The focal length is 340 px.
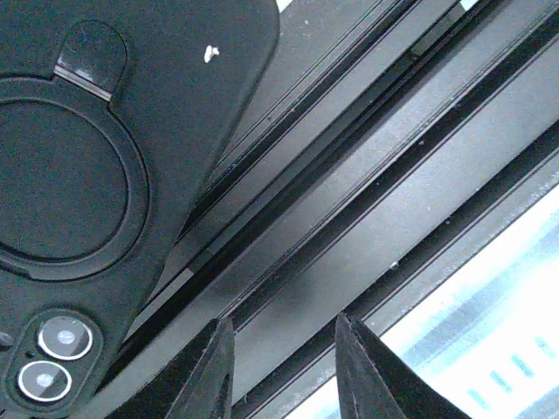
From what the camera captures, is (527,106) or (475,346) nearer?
(527,106)

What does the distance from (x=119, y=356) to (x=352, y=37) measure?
0.136 m

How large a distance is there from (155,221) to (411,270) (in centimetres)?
8.8

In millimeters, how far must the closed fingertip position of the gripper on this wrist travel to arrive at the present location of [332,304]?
32

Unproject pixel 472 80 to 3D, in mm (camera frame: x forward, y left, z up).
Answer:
(107, -60, 42)

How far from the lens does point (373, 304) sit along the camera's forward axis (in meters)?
0.124

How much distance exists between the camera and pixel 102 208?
97mm

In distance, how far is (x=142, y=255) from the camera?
10.3 cm

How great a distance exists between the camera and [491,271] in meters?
0.122

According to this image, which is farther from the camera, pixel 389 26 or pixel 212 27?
pixel 389 26

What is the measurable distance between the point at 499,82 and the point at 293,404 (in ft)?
0.441

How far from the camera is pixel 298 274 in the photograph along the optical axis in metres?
0.118

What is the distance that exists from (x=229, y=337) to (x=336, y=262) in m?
0.045

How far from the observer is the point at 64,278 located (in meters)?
0.101

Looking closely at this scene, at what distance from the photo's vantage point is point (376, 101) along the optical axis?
0.368ft

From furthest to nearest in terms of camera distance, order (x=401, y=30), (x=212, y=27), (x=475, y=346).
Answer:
(x=475, y=346) > (x=401, y=30) > (x=212, y=27)

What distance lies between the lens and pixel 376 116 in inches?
4.30

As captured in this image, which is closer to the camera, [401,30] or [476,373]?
[401,30]

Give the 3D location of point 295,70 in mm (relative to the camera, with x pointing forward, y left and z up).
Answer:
(107, -4, 45)

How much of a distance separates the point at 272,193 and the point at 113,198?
49 mm

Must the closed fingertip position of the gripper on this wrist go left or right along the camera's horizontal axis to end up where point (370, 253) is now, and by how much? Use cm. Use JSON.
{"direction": "right", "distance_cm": 3.0}

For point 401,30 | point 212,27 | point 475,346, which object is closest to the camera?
point 212,27

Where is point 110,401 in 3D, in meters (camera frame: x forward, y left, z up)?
(0.125, 0.064, -0.070)

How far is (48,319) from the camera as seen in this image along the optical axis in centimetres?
10.5

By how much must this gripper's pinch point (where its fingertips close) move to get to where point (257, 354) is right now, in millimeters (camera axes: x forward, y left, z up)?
(30, 10, -17)

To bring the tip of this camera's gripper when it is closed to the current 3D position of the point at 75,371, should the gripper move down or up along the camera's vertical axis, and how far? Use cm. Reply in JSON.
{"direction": "down", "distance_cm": 1.7}

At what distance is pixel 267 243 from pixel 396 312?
0.179 feet
